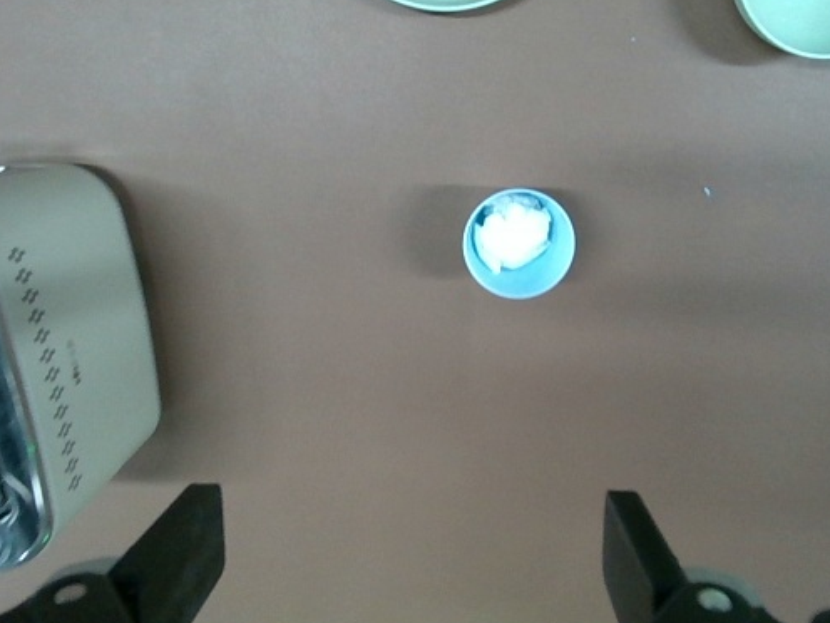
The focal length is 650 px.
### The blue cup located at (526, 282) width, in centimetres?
7.9 centimetres or so.

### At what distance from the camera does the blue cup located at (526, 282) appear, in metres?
It's 0.477 metres away.

